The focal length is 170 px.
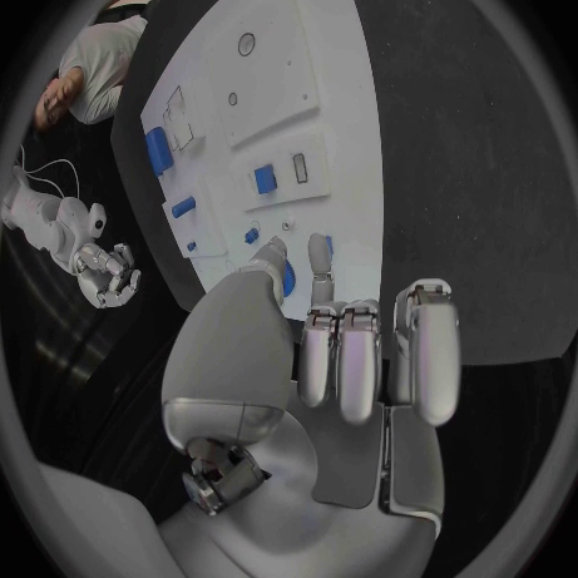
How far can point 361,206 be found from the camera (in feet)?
0.49

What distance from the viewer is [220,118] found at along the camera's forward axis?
0.531 feet

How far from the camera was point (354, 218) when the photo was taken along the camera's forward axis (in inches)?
6.35

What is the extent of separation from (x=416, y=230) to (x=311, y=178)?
0.11 m

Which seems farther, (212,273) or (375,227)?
(212,273)

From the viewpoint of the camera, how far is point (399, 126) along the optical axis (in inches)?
3.97

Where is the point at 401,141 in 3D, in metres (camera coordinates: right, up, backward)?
(0.095, 0.101, -0.106)

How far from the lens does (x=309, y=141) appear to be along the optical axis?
5.30 inches

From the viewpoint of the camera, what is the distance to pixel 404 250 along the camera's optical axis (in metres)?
0.15

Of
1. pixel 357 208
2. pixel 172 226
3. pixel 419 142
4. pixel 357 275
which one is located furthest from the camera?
pixel 172 226

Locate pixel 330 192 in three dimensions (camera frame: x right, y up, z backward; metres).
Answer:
(0.041, 0.077, -0.158)

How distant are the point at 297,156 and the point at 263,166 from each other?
0.137 feet

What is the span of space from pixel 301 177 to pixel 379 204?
3.08 inches

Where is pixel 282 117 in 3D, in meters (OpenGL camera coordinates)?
(-0.007, 0.129, -0.131)

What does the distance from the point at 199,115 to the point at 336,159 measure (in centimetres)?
18.8

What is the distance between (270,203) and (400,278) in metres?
0.17

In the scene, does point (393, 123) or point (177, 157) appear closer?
point (393, 123)

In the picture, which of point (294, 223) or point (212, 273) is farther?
point (212, 273)

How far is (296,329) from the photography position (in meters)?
0.33

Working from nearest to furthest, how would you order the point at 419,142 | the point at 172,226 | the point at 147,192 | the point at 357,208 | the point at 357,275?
the point at 419,142
the point at 357,208
the point at 357,275
the point at 172,226
the point at 147,192

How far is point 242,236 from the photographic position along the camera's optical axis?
9.83 inches

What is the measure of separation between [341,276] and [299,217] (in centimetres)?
7.7

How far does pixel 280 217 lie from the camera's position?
0.668 ft
